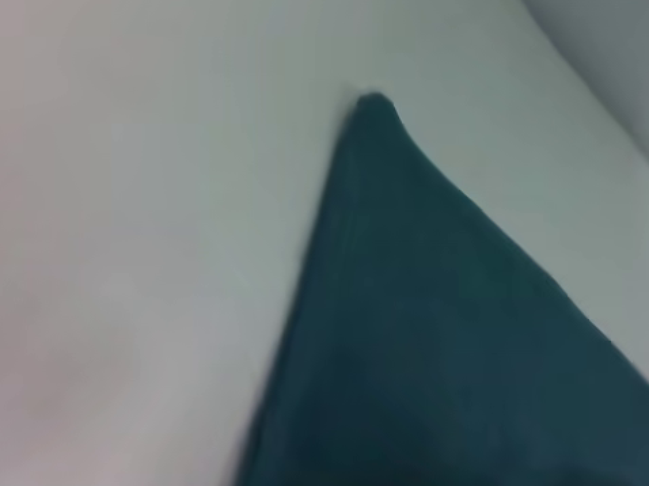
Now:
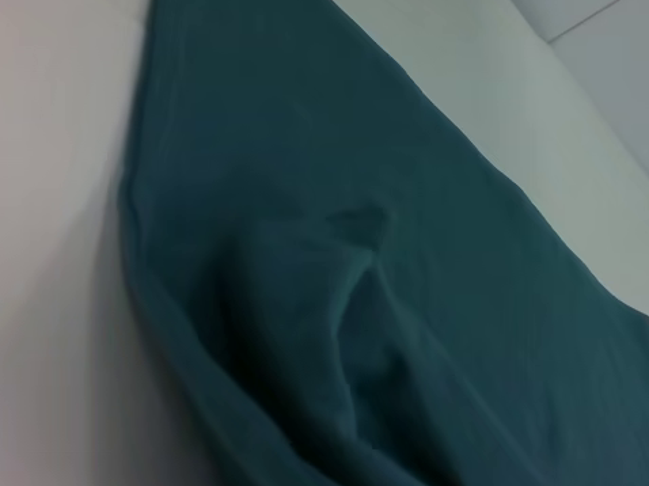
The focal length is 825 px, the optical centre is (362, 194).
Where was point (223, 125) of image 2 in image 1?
[372, 363]
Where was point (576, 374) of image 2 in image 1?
out of view
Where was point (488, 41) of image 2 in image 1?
out of view
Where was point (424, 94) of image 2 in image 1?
[584, 312]
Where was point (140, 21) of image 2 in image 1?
[303, 260]
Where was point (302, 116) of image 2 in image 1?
[452, 347]
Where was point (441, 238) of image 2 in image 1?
[600, 480]
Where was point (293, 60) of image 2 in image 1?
[447, 287]
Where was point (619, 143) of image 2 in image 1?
out of view
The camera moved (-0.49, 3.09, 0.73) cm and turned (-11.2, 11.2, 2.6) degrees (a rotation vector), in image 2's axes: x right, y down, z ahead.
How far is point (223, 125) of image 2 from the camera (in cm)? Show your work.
In image 1: (372, 363)
Lens distortion: small
Corrected for the turn = (372, 363) rotated by (11.2, -11.2, -2.6) degrees = (214, 203)
Parallax in y = 203 - 125 = 78 px
Pixels from centre = 203 - 194 = 9 px
Depth = (focal length * move down - pixels from centre * move ahead) / parallax = (825 * 3.09 - 9 * 0.73) / 78 = (2549.25 - 6.57) / 78 = 2542.68 / 78 = 32.6 cm
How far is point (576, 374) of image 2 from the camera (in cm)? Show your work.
In image 1: out of view, so can't triangulate
Estimated depth ≈ 52.6 cm
